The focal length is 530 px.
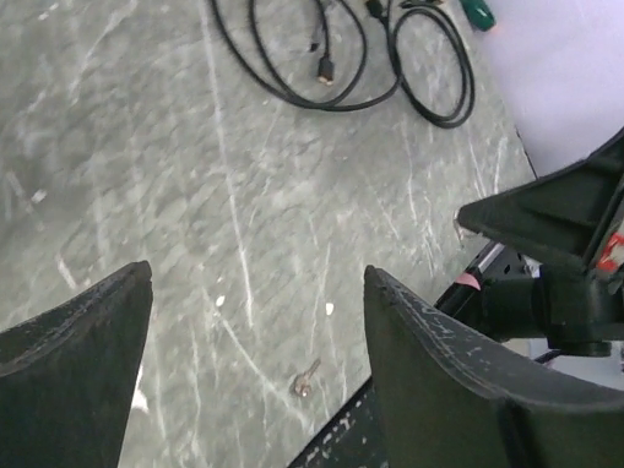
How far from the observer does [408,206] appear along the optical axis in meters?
0.546

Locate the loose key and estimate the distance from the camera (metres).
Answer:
[305,379], 0.423 metres

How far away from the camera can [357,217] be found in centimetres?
49.4

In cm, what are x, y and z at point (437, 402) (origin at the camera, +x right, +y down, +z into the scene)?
(1.9, 2.5, 8.2)

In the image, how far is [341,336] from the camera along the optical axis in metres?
0.456

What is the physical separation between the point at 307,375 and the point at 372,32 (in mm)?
356

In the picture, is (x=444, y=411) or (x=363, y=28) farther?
(x=363, y=28)

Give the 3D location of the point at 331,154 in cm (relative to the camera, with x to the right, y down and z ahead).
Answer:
(1.7, -7.2, 48.5)

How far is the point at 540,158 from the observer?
2.584 feet

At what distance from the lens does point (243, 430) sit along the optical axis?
0.380 m

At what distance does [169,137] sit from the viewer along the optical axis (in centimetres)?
37.8

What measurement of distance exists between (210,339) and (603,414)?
348mm

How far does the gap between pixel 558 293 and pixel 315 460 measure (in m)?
0.269

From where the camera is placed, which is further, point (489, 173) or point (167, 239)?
point (489, 173)

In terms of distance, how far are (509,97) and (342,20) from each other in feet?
1.149

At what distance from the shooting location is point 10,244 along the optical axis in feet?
0.976

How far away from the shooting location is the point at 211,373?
0.371 metres

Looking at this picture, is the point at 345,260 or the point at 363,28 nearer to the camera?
the point at 345,260
